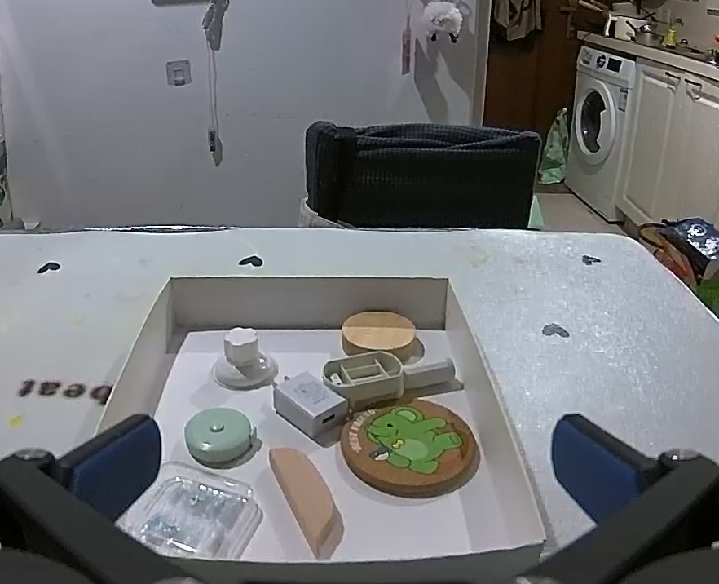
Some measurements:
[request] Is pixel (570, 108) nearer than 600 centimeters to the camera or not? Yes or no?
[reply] Yes.
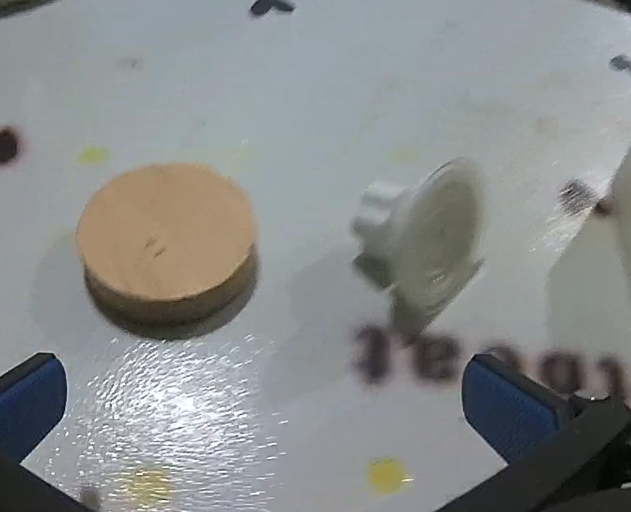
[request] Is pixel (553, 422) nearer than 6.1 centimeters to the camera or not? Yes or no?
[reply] No.
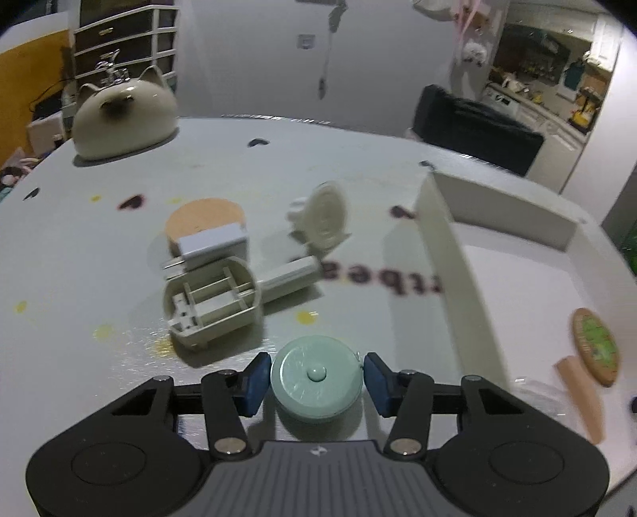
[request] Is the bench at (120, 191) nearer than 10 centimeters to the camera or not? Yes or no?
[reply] No.
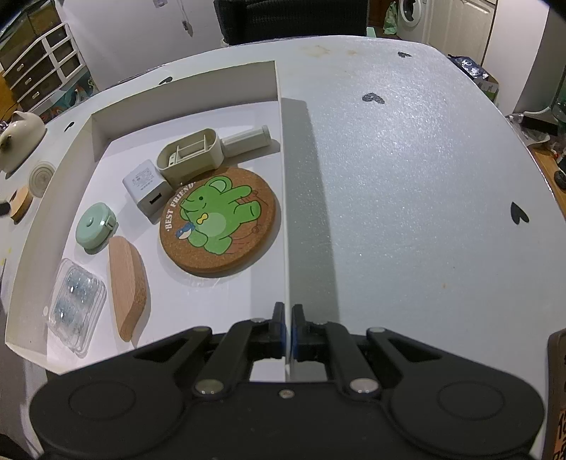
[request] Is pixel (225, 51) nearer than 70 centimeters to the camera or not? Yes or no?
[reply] Yes.
